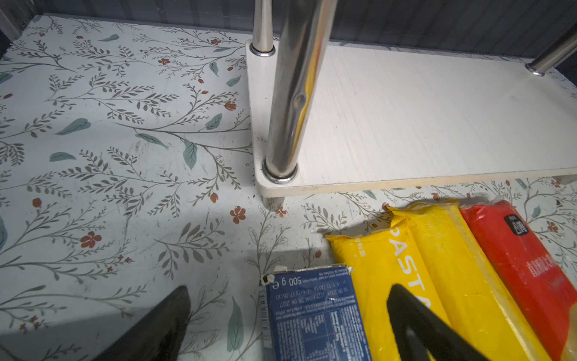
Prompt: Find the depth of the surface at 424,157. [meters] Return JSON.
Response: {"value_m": 0.202}

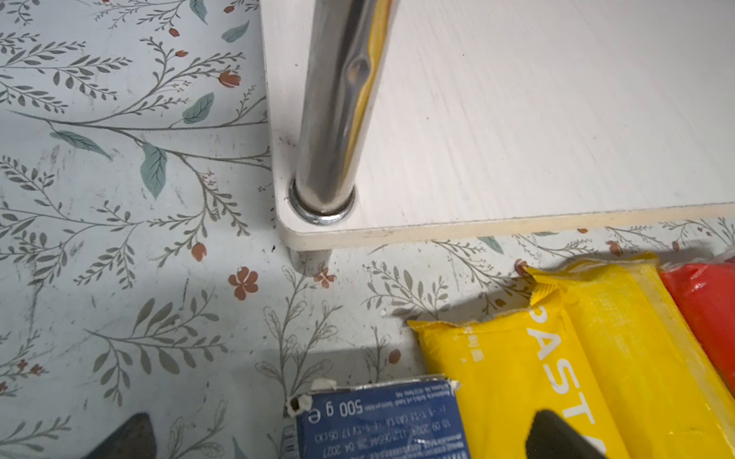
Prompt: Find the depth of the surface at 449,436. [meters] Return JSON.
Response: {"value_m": 0.165}

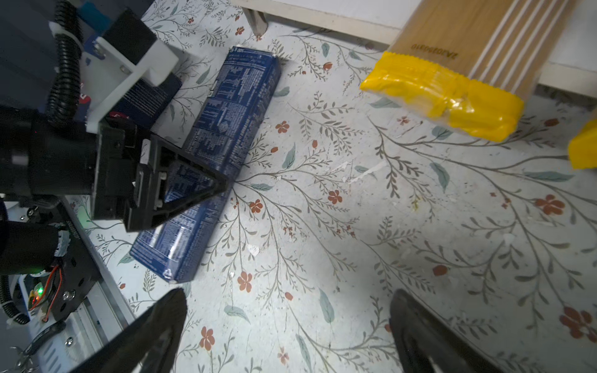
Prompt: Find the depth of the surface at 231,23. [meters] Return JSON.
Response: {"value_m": 0.352}

